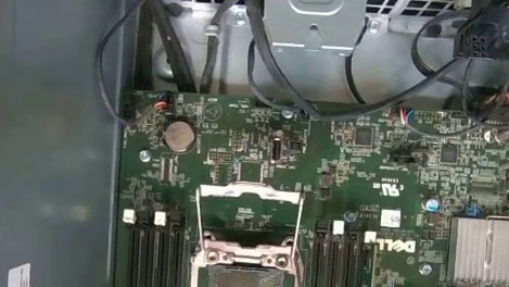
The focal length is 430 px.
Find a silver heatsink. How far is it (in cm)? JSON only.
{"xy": [485, 245], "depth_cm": 28.1}
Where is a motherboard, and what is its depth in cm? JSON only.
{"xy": [249, 202], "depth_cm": 29.4}
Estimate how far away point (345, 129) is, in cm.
29.1
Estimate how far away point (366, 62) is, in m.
0.301
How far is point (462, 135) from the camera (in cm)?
28.9
